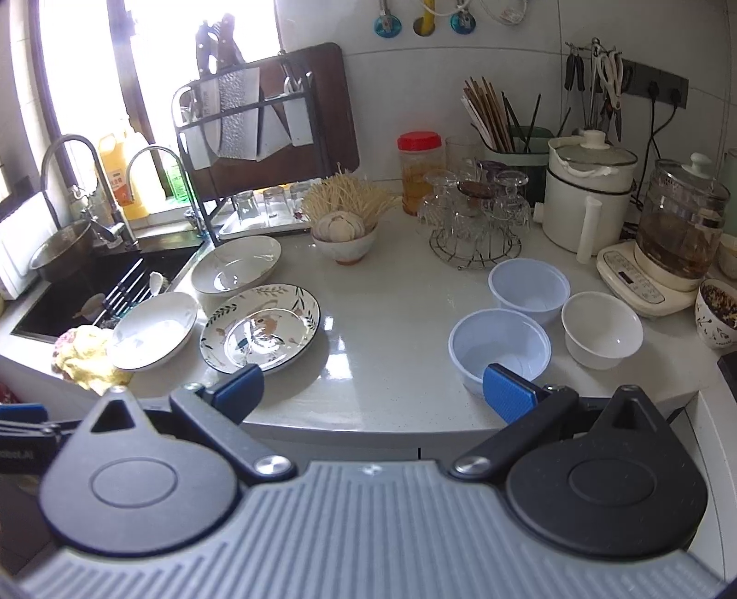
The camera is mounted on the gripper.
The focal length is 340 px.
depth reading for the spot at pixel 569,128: 59.3 centimetres
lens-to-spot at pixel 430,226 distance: 66.1 centimetres
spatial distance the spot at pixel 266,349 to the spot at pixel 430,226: 39.5 centimetres
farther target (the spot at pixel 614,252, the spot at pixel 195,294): the spot at pixel 195,294
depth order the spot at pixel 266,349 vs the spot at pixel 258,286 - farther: the spot at pixel 258,286
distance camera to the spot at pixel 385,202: 56.8 centimetres
